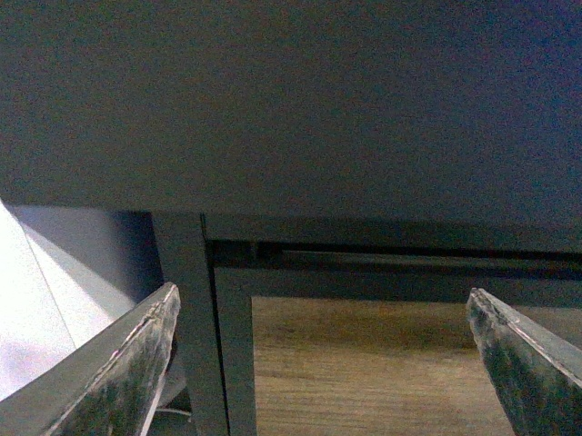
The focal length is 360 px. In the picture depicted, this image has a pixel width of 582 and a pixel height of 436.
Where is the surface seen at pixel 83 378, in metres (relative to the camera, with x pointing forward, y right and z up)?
(0.066, -0.038, -0.029)

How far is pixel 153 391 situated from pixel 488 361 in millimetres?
84

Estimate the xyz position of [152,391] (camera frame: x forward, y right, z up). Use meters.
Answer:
(0.086, -0.033, -0.041)

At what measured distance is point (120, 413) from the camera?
7.4cm

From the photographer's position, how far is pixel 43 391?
2.47 inches

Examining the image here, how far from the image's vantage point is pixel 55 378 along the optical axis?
0.066 metres

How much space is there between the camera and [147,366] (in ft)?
0.276

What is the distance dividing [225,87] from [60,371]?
148 mm

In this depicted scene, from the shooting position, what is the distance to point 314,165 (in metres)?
0.198

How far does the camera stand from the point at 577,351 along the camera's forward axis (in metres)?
0.075

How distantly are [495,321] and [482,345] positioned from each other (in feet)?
0.033

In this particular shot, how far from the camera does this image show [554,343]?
77 mm

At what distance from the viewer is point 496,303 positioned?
0.090 m

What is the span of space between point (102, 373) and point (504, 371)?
0.089 metres

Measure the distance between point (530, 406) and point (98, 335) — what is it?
9.5 cm

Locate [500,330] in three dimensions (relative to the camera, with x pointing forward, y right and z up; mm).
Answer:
(87, 51, -26)

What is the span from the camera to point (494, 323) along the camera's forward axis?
8.9 centimetres
